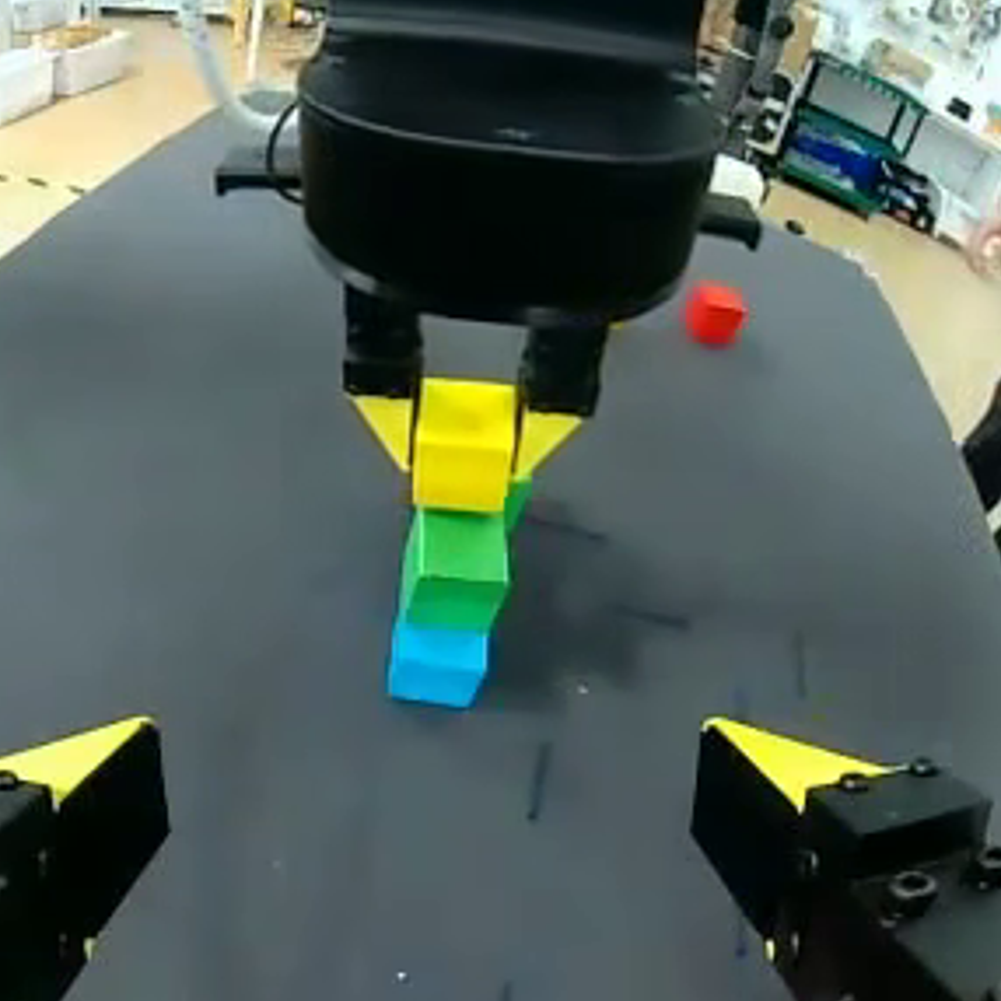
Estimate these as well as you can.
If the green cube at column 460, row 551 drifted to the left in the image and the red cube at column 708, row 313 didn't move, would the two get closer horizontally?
No.
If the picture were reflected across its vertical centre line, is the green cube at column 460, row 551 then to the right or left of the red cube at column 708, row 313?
Right.
